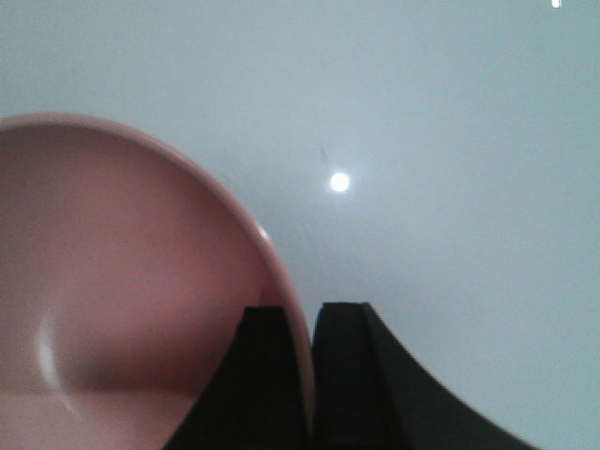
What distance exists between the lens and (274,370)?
3.63 inches

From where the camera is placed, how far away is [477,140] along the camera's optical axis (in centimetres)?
33.6

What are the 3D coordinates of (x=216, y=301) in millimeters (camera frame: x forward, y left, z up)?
(146, 26, -28)

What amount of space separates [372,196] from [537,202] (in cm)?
10.8

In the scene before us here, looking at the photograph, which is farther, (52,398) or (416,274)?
(416,274)

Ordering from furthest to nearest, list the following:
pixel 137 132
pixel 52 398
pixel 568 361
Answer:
pixel 137 132
pixel 568 361
pixel 52 398

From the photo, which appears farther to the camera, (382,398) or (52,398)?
(52,398)

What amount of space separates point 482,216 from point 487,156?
0.048 metres

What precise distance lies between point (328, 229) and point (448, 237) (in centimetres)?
8.0

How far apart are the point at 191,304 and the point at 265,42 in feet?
1.030

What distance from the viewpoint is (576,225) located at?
0.300m

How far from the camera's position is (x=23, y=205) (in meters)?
0.128

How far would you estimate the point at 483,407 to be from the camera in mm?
260

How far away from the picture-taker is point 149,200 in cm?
13.4

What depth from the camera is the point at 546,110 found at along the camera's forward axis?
0.340 meters

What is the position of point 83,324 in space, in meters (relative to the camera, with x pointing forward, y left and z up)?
(0.148, 0.068, -0.035)

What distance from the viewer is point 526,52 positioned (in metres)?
0.365
